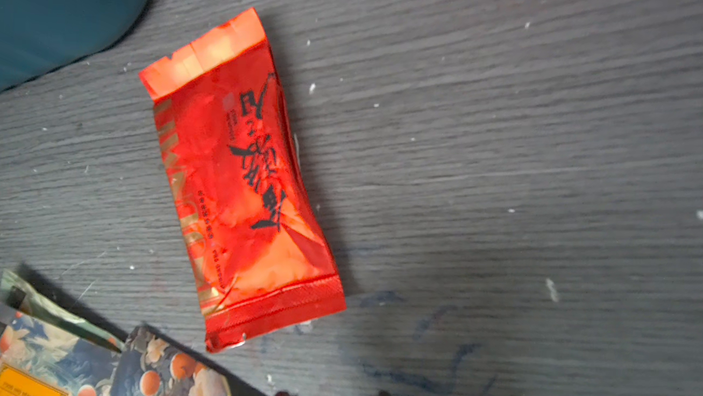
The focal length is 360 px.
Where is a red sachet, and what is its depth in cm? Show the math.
Location: (266, 274)
Opposite edges: (191, 43), (278, 328)
Size in the image = sqrt((278 - 191)^2 + (328 - 43)^2) = 298 px
Real size ≈ 10.2 cm
Distance from the camera = focal length * real size / size in the image = 360 * 10.2 / 298 = 12.3 cm
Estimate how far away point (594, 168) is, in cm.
10.6
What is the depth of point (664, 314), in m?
0.097
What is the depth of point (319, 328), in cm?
12.5
